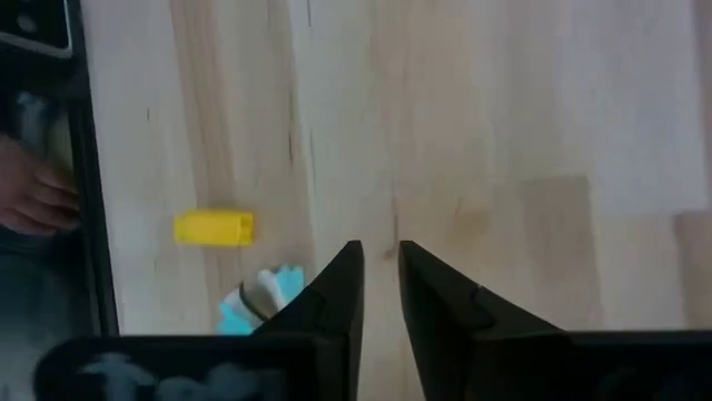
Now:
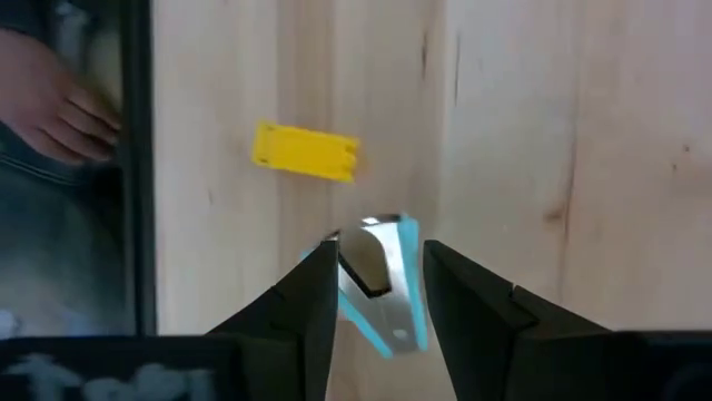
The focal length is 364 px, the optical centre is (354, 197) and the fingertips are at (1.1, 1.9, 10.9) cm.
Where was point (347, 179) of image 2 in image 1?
[247, 247]
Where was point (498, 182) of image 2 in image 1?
[350, 236]
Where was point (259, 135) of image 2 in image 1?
[178, 221]
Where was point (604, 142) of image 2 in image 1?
[412, 202]
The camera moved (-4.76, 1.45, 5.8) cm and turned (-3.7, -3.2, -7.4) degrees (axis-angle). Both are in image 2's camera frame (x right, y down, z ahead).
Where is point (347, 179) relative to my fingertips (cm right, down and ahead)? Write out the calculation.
In image 1: (247, 247)
Lens distortion: small
Corrected for the turn = (247, 247) rotated by (3.7, 3.2, 7.4) degrees = (265, 210)
Parallax in x = 265 - 347 = -82 px
Pixels from centre = 265 - 354 = -89 px
Depth = (focal length * move right - pixels from centre * move ahead) / parallax = (364 * (-4.76) - (-89) * 5.8) / (-82) = (-1732.64 - (-516.2)) / (-82) = -1216.44 / (-82) = 14.8 cm
Right of the camera = (x - centre x) * depth / focal length = (347 - 354) * 14.8 / 364 = -0.3 cm
Down from the camera = (y - centre y) * depth / focal length = (179 - 197) * 14.8 / 364 = -0.7 cm
From the fingertips = (right, down, depth) - fingertips = (-0.3, -0.7, 14.8) - (1.1, 1.9, 10.9) = (-1.4, -2.6, 3.9) cm
Between the fingers? no
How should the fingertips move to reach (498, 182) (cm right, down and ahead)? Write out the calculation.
In image 1: (350, 236)
Lens distortion: small
Corrected for the turn = (350, 236) rotated by (3.7, 3.2, 7.4) degrees = (367, 213)
Parallax in x = 367 - 498 = -131 px
Pixels from centre = 367 - 354 = 13 px
Depth = (focal length * move right - pixels from centre * move ahead) / parallax = (364 * (-4.76) - 13 * 5.8) / (-131) = (-1732.64 - 75.4) / (-131) = -1808.04 / (-131) = 13.8 cm
Right of the camera = (x - centre x) * depth / focal length = (498 - 354) * 13.8 / 364 = 5.5 cm
Down from the camera = (y - centre y) * depth / focal length = (182 - 197) * 13.8 / 364 = -0.6 cm
From the fingertips = (right, down, depth) - fingertips = (5.5, -0.6, 13.8) - (1.1, 1.9, 10.9) = (4.4, -2.5, 2.9) cm
Between the fingers? no
